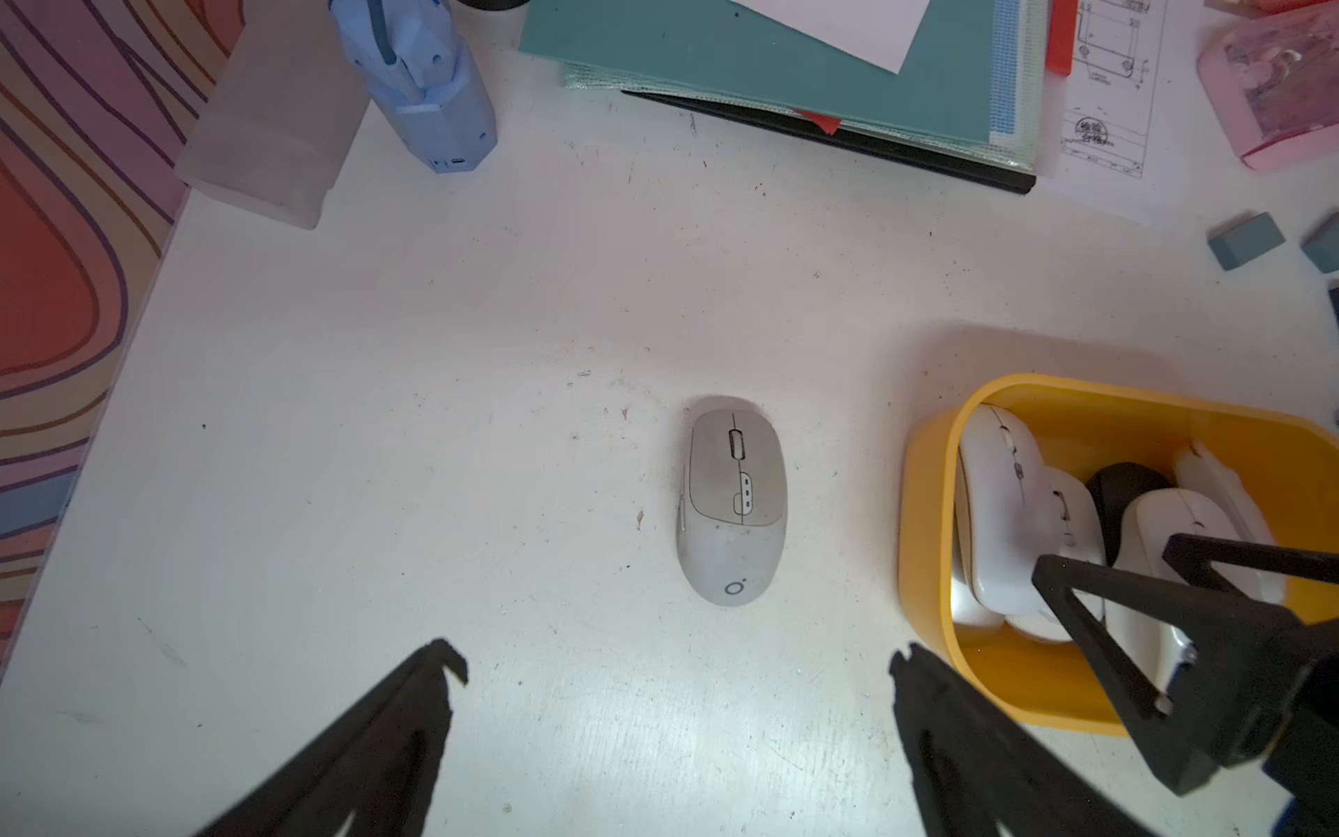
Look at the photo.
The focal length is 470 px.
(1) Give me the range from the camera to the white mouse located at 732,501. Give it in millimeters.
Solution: I'd estimate 262 millimeters.
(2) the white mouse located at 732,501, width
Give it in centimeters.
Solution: That'd be about 6.1 centimeters.
